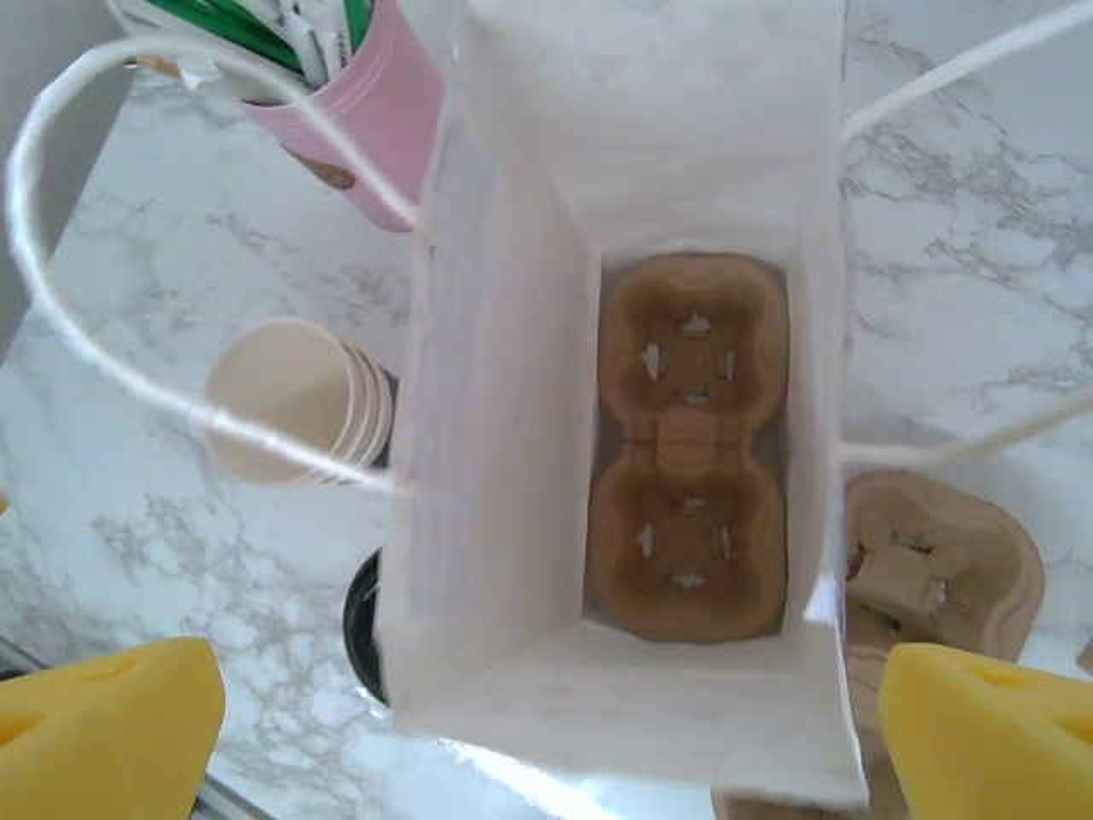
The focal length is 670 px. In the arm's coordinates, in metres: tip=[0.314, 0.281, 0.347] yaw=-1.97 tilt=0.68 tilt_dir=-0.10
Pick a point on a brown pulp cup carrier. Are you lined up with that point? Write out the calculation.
Brown pulp cup carrier: pixel (689, 513)
Spot straight below the gripper: (677, 587)
Error right in the picture ≈ 0.009 m
Error up in the picture ≈ 0.044 m
Picture right, in the arm's axes = (cos(yaw), sin(yaw)) = (cos(-1.97), sin(-1.97)) = (-0.389, -0.921)
Picture up, in the arm's axes = (-sin(yaw), cos(yaw)) = (0.921, -0.389)
Move = error right * picture right + error up * picture up = 0.009 * (-0.389, -0.921) + 0.044 * (0.921, -0.389) = (0.037, -0.025) m
Goal = tip + move = (0.314, 0.281) + (0.037, -0.025) = (0.351, 0.256) m
Distance to move = sqrt(0.037^2 + (-0.025)^2) = 0.045 m
Lined up (within 0.02 m)? 0.045 >= 0.02, so no
